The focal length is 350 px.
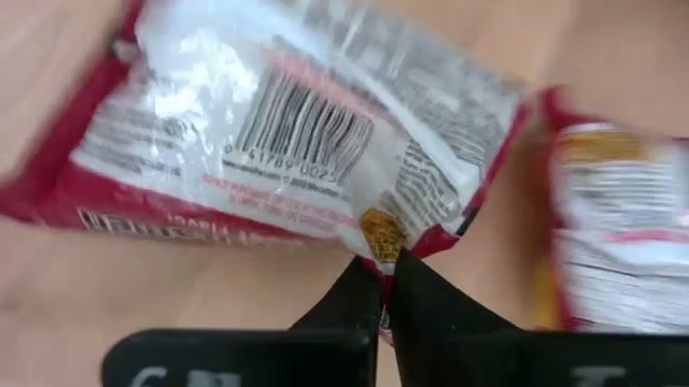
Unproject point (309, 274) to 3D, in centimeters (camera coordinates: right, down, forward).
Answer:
(-1.5, 3.1, 13.9)

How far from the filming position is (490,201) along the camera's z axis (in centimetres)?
16.8

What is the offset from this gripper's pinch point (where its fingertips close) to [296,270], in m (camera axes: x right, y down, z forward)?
(-0.030, 0.010, 0.028)

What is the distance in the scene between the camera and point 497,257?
0.165m

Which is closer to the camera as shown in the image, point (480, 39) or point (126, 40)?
point (126, 40)

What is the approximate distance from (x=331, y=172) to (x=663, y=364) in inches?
3.61

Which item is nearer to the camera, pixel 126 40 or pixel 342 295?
pixel 342 295

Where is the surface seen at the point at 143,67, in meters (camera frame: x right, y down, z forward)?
(-0.066, -0.042, 0.112)

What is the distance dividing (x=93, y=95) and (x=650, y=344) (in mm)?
155

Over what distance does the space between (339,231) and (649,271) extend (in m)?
0.134

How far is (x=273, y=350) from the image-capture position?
0.116 feet

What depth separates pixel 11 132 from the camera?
0.116m

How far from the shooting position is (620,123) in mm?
203

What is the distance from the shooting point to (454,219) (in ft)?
0.364

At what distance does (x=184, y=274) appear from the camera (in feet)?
0.411

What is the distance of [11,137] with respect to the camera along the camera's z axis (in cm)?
11.6

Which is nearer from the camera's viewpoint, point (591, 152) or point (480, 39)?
point (591, 152)

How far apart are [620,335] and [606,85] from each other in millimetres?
226

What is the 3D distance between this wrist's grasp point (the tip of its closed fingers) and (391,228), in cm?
1.0

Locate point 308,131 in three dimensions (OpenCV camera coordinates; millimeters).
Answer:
(-13, -22, 115)

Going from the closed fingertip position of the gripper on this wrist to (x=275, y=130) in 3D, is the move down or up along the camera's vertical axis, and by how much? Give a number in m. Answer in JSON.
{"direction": "up", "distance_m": 0.041}

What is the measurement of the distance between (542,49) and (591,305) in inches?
5.45

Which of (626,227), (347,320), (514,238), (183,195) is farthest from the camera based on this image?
(514,238)

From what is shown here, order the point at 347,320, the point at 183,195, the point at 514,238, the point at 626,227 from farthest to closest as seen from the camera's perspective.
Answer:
the point at 514,238 → the point at 626,227 → the point at 183,195 → the point at 347,320

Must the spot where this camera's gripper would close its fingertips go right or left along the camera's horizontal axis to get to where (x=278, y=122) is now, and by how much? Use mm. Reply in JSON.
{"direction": "left", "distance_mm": 33}

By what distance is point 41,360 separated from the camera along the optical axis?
0.359 feet

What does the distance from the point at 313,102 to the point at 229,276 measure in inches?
2.78
